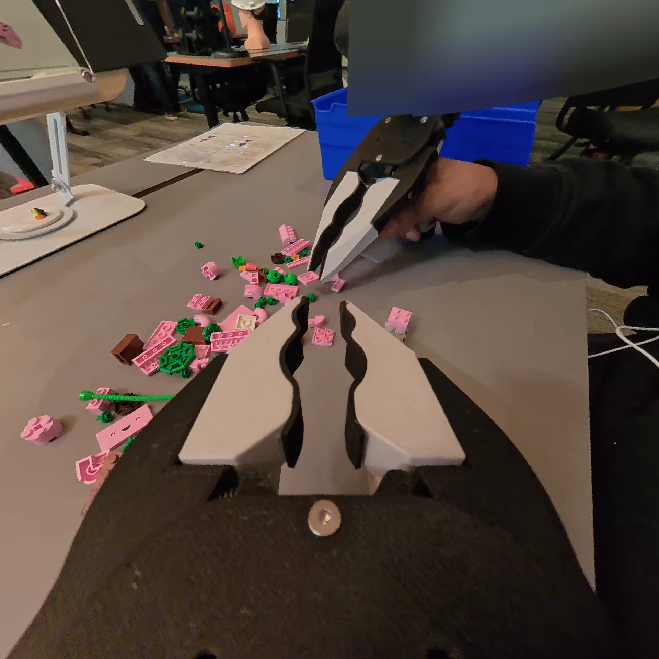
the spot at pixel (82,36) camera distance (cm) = 30.0
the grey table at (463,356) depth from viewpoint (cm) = 22.2
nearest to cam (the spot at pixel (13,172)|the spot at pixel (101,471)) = spot at pixel (101,471)
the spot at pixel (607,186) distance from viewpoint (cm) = 25.7
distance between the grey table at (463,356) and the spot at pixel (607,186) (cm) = 21.9
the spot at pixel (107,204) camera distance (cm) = 39.9
